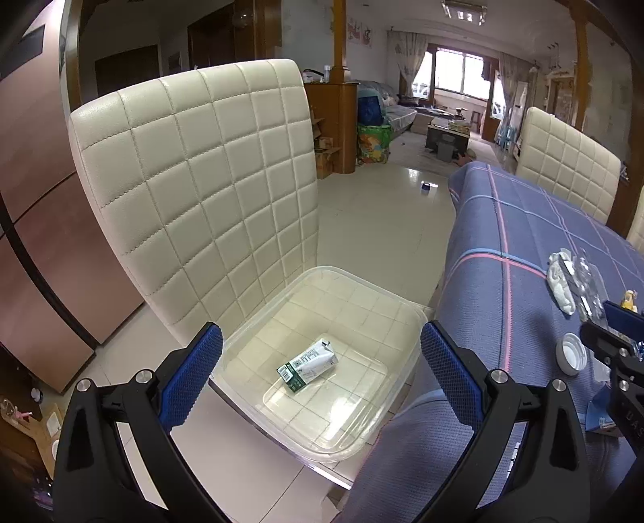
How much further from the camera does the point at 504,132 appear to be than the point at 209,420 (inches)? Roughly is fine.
approx. 115 inches
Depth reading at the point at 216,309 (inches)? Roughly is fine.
approx. 15 inches
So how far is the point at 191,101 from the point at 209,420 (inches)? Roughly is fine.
approx. 38 inches
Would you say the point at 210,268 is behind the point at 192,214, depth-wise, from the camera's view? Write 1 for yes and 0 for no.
1
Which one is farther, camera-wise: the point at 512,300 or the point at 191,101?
the point at 191,101
